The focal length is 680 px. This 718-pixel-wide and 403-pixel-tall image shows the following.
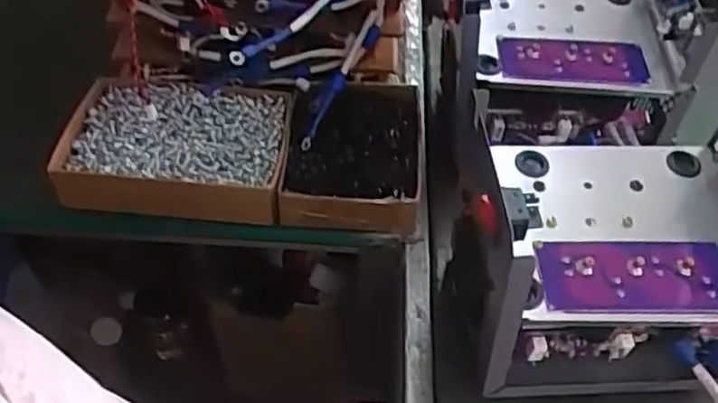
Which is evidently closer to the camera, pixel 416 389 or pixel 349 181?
pixel 416 389

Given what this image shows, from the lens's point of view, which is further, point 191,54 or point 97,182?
point 191,54

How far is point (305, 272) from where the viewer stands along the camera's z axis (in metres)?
1.09

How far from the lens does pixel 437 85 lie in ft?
2.74

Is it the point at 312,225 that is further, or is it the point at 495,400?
the point at 312,225

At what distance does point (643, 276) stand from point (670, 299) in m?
0.02

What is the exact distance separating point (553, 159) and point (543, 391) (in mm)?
179

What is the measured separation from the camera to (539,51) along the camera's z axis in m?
0.63

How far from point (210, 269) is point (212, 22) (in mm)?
510

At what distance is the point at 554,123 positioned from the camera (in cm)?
66.6

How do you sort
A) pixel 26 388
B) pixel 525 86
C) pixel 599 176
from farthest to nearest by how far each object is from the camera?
pixel 525 86
pixel 599 176
pixel 26 388

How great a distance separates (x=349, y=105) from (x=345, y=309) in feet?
1.49

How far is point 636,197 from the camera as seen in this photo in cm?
51.9

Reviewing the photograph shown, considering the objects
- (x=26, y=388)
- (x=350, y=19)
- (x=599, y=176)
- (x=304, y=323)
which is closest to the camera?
(x=26, y=388)

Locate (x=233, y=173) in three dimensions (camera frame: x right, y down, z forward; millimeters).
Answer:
(-120, -27, 652)

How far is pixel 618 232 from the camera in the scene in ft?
1.61

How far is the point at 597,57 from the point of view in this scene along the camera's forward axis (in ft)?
2.09

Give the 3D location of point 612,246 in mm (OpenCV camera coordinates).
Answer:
(179, 32, 481)

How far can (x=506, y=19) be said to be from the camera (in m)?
0.66

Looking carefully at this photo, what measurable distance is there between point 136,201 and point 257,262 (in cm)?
46.8

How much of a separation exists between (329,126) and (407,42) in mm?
237

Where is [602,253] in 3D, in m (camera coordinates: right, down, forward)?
(0.170, 0.036, 0.475)

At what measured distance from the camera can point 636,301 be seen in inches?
18.09
